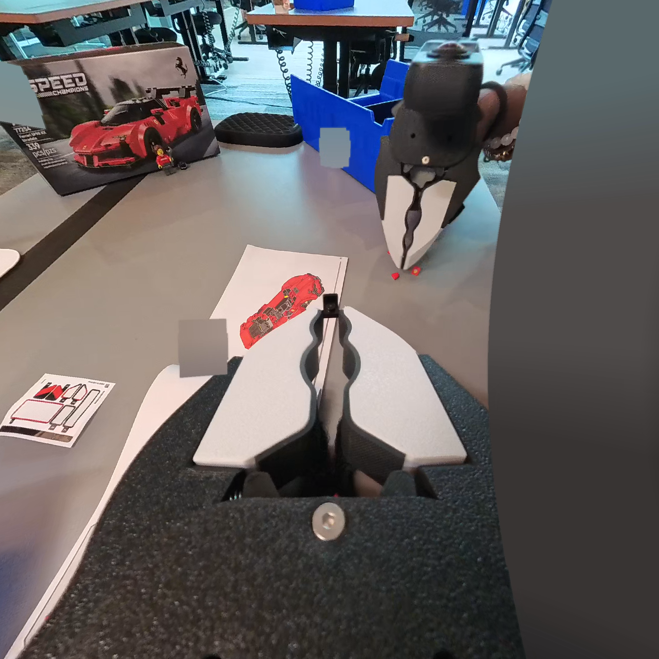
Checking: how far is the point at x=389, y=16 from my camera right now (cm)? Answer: 120.5 cm
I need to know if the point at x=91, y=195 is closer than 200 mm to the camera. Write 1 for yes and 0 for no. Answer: 0
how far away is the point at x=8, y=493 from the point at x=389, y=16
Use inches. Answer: 72.9 in
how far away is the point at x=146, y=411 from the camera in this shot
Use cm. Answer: 19.9 cm
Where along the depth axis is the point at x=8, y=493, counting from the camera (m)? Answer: 0.185 m
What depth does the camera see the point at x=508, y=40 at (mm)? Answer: 4051 mm
